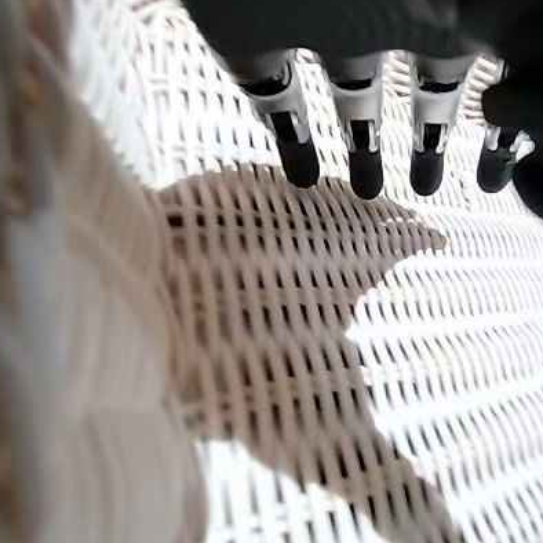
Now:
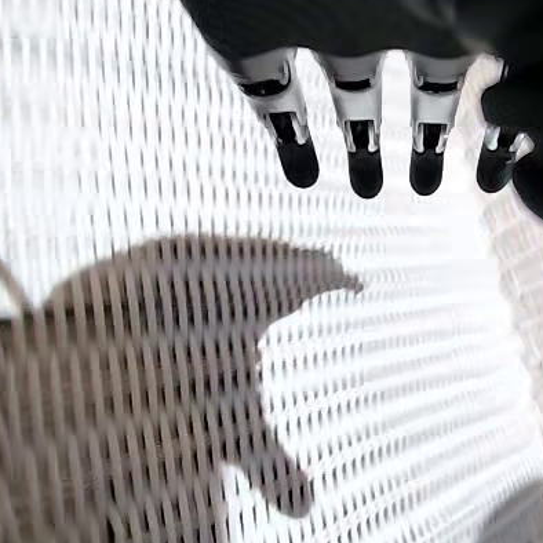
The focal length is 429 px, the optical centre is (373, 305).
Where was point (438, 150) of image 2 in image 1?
on the gripper
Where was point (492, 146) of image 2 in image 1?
on the gripper
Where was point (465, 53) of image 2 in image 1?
on the gripper
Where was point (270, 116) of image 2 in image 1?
on the gripper
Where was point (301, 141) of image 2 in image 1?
on the gripper
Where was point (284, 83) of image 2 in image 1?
on the gripper
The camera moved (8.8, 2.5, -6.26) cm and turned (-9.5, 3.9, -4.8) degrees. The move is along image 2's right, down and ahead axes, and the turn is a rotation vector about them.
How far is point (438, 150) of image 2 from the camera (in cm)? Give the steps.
Same point in image 1: it moves with the camera, so can't triangulate
Depth by eye ≈ 16.0 cm
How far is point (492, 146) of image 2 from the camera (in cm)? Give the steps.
Same point in image 1: it moves with the camera, so can't triangulate
Depth by eye ≈ 15.5 cm
